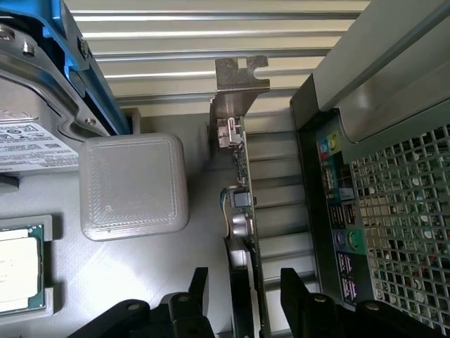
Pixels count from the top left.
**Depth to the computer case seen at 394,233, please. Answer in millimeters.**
149 mm

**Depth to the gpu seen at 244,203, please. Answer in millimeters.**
137 mm

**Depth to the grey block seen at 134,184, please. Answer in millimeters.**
73 mm

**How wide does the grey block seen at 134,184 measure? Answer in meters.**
0.028 m

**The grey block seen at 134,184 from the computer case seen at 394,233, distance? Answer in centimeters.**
14.2 cm

